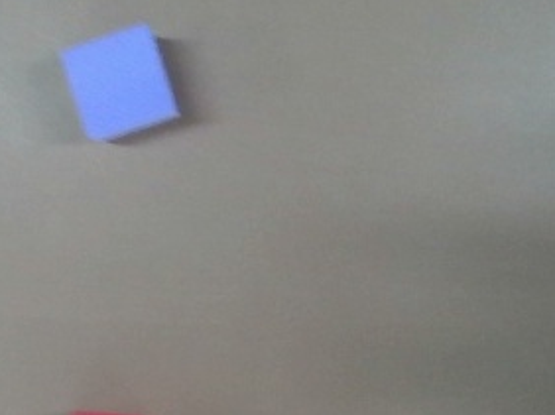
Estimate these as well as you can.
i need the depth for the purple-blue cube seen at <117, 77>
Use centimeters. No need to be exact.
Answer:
about 50cm
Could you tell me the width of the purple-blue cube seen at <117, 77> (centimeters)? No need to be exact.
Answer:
about 6cm
